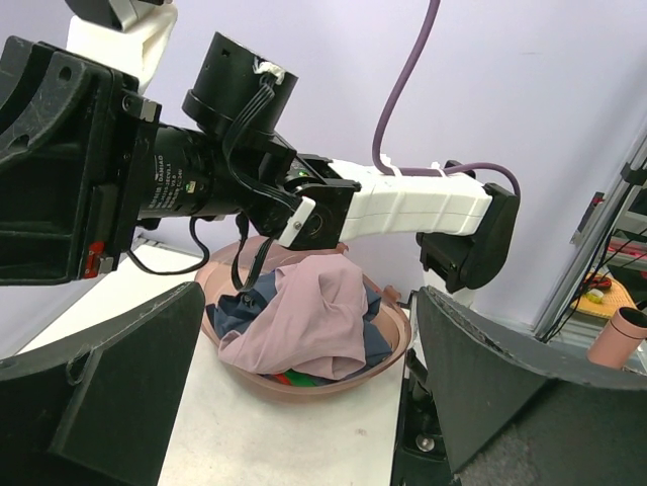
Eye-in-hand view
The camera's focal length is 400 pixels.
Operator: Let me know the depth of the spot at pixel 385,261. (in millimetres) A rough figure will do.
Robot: 934 millimetres
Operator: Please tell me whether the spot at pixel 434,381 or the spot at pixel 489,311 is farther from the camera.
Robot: the spot at pixel 489,311
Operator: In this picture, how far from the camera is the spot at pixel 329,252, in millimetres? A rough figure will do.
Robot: 897 millimetres
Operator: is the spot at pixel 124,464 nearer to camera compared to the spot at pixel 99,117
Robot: yes
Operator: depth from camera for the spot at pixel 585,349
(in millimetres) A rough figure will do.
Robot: 875 millimetres
